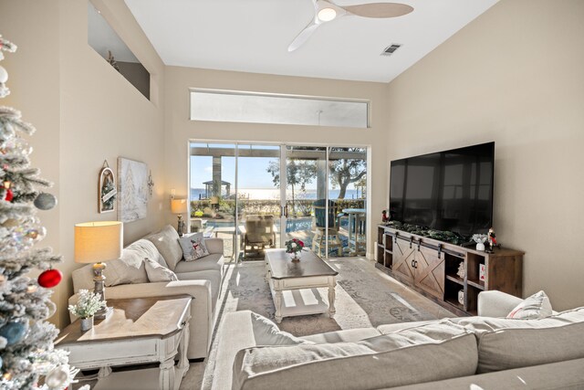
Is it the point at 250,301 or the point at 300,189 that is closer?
the point at 250,301

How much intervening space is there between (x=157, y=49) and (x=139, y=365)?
14.1ft

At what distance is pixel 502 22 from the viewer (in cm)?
315

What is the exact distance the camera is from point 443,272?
3320 mm

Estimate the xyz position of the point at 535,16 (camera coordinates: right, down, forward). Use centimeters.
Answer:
(248, -181, 280)

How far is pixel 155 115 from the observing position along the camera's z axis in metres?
4.36

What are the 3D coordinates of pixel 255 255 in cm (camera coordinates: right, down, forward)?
(-70, 117, 532)

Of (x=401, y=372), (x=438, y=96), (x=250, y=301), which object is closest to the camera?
(x=401, y=372)

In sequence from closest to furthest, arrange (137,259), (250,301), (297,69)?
1. (137,259)
2. (250,301)
3. (297,69)

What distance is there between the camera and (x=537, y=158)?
2.77m

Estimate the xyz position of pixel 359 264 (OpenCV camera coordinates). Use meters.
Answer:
(1.27, 1.29, 5.13)

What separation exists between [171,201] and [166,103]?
1.73 m

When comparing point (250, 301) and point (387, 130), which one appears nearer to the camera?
point (250, 301)

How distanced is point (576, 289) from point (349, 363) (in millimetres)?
2845

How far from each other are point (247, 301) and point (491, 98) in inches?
152

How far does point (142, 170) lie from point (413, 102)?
444cm

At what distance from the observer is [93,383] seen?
1.99 meters

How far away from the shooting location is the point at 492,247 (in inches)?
112

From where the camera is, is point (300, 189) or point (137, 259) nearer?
point (137, 259)

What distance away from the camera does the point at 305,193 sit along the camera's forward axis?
545 centimetres

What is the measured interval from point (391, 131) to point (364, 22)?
2400 millimetres

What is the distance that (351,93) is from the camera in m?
5.46

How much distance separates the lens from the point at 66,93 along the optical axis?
80.4 inches
